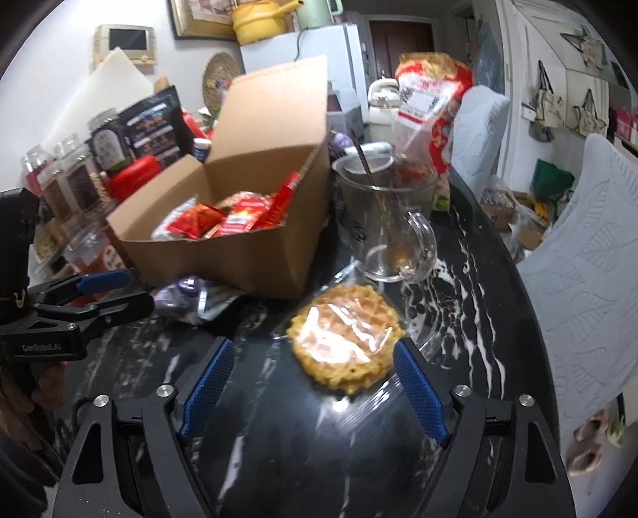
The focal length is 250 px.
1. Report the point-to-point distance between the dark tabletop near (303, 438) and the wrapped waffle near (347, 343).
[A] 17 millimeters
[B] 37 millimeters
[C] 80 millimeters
[C]
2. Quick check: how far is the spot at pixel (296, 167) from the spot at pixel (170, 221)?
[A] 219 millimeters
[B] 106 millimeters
[A]
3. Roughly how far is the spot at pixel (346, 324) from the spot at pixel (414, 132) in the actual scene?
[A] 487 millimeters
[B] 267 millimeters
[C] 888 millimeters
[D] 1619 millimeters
[B]
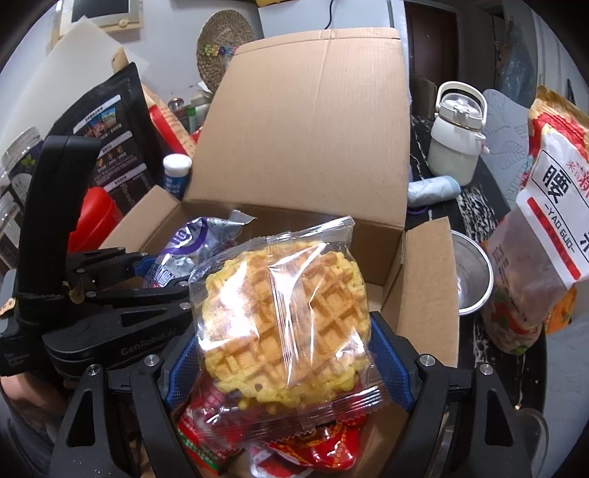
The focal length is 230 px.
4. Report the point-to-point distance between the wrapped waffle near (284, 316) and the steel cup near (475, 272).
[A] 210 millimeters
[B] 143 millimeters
[A]
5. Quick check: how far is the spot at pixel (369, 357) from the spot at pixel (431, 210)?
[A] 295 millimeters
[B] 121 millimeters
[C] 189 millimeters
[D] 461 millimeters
[A]
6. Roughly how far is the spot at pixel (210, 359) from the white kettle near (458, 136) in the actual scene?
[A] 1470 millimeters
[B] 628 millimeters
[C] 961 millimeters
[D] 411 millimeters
[D]
